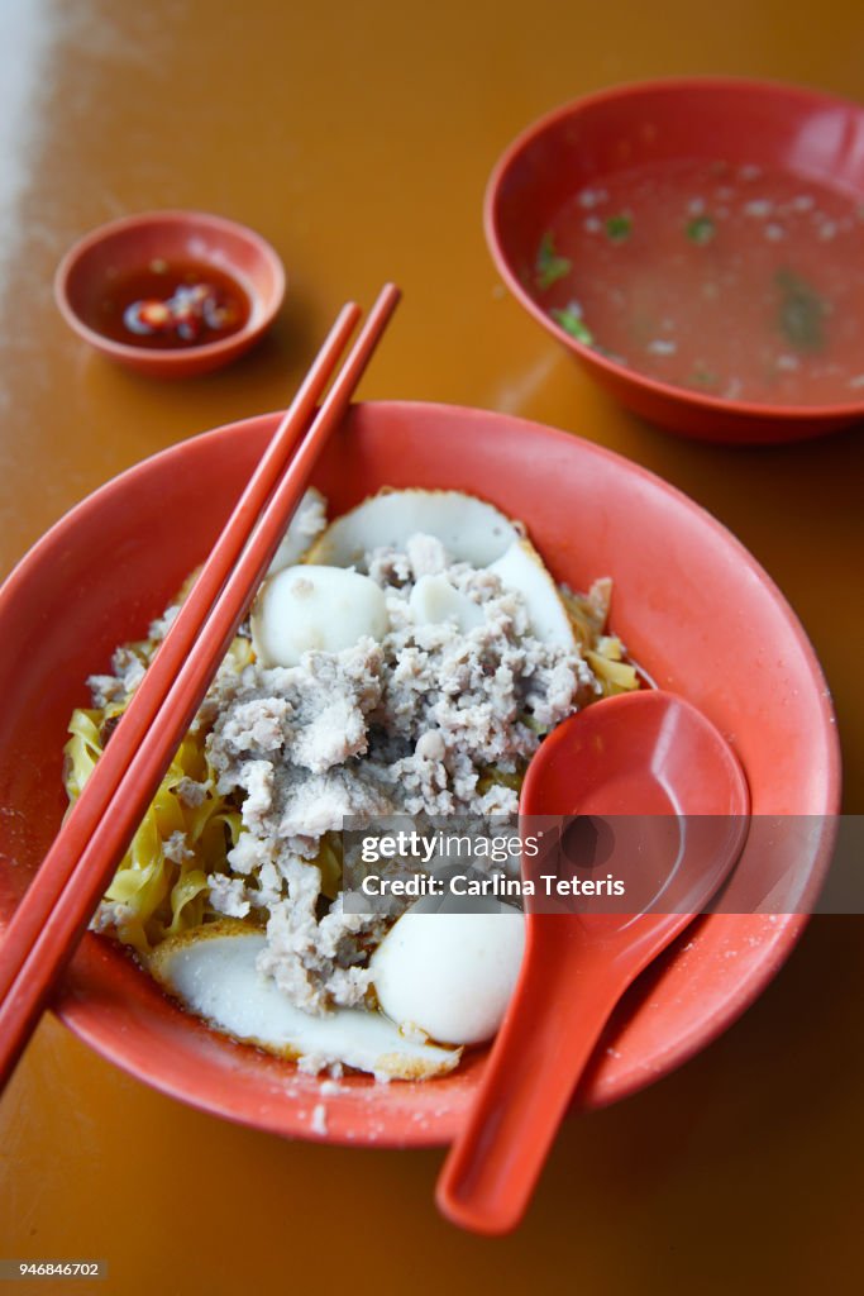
Between the white fishball located at [449, 971] and the red plastic bowl located at [171, 248], the object deeper in the scene is the red plastic bowl.
The physical length of the red plastic spoon comes to roughly 12.9 centimetres.
Measured across, the red plastic bowl located at [171, 248] comes to 5.8 centimetres.
In the real scene, the spoon handle located at [524, 1096] and the red plastic bowl located at [171, 248] are separated by 34.0 centimetres, point to point.
In this image, the depth of the red plastic spoon is roughly 32.7 centimetres.
Relative to the camera, the spoon handle sits at a depth of 28.9 centimetres.
